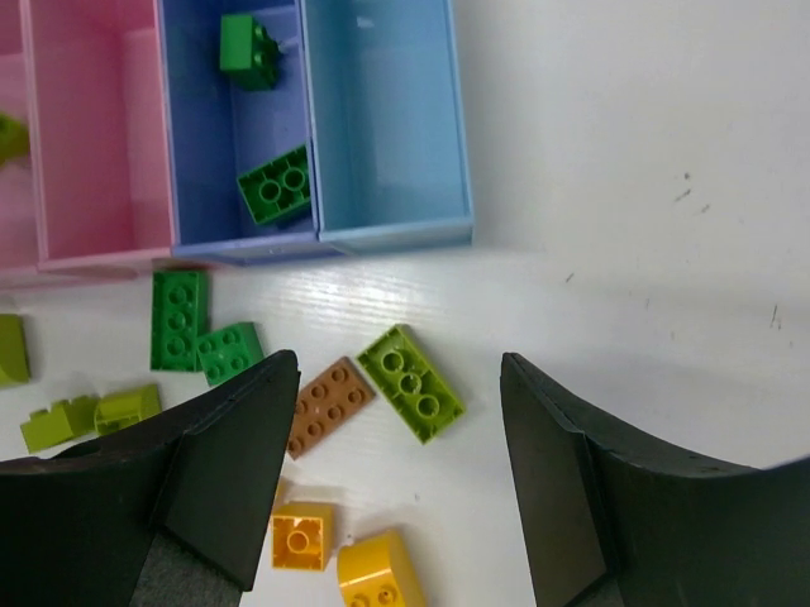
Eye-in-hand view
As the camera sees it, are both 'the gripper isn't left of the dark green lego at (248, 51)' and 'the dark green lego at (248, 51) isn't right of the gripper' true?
Yes

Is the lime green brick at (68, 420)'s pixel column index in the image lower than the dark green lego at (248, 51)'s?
Yes

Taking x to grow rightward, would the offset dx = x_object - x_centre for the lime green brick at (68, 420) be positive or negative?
Negative

